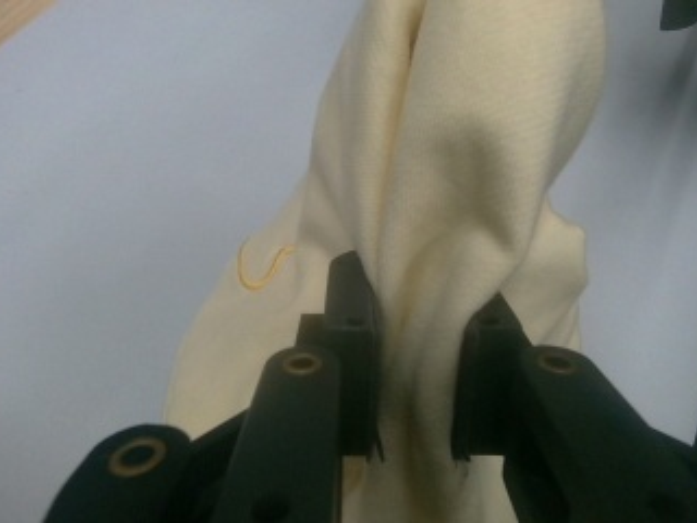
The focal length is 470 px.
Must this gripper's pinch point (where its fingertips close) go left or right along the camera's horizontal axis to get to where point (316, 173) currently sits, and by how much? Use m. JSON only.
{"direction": "left", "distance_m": 0.019}

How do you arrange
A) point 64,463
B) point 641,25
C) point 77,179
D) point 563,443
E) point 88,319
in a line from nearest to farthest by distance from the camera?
point 563,443
point 64,463
point 88,319
point 77,179
point 641,25

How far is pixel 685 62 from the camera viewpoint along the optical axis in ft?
1.188

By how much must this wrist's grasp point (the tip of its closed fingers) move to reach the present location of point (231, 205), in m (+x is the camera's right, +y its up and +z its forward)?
(-0.082, 0.042, 0.177)

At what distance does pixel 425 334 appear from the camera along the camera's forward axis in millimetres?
84

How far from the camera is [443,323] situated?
0.081 m

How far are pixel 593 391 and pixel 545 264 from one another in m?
0.044

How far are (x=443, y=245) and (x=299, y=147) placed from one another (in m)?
0.244

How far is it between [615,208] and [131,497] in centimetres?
33.0

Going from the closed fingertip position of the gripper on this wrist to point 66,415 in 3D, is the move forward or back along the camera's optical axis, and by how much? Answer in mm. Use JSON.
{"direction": "forward", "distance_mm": 125}

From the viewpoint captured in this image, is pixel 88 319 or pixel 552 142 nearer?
pixel 552 142

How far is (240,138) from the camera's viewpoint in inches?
12.20

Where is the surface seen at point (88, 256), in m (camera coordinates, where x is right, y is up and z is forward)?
(-0.150, 0.003, 0.272)

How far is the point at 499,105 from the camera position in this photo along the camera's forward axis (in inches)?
2.77

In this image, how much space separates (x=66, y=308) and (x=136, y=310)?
3.8 centimetres

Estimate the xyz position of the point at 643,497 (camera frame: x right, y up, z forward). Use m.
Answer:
(0.031, -0.025, 0.049)

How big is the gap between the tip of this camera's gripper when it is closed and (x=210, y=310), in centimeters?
16.6

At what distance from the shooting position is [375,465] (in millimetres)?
94

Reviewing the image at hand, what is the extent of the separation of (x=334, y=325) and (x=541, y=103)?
0.047 metres

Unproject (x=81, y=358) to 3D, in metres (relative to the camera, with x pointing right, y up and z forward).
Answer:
(-0.142, -0.051, 0.250)

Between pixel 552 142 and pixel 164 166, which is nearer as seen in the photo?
pixel 552 142

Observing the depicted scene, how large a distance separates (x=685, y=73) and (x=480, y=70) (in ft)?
1.285

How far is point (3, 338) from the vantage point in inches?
9.91

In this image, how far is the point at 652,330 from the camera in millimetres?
277

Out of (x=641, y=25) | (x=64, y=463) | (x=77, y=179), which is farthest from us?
(x=641, y=25)

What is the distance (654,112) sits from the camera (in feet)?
1.121
